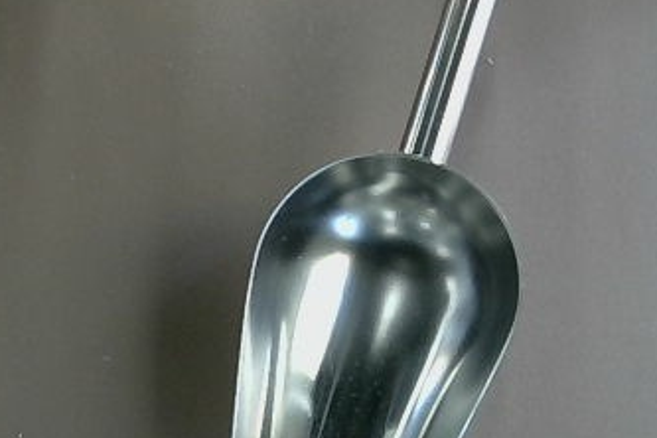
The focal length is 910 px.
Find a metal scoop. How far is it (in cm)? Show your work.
Position in the image: (385, 275)
Endpoints: (282, 202), (516, 266)
Size in the image = √((516 - 282)² + (266 - 202)²) = 243 px
True size ≈ 8.7 cm
Distance from the camera = focal length · true size / size in the image = 910 · 8.7 / 243 = 32.6 cm
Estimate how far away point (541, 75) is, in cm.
38.8
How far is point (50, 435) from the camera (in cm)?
35.4
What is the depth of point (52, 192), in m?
0.376
